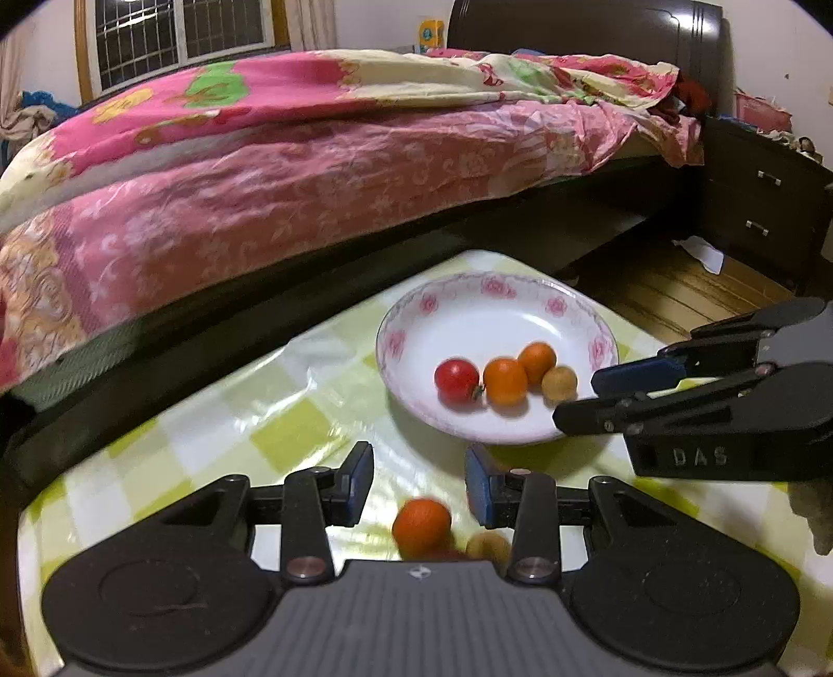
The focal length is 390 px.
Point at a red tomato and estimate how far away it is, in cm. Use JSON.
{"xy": [457, 380], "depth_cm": 25.8}
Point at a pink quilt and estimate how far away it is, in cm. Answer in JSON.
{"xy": [313, 167], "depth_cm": 28.9}
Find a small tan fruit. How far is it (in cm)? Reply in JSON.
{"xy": [487, 547], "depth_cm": 18.5}
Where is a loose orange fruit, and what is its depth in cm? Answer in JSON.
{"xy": [422, 526], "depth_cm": 18.7}
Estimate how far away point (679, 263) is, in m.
0.986
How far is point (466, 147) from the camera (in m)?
0.369
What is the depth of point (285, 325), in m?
0.319
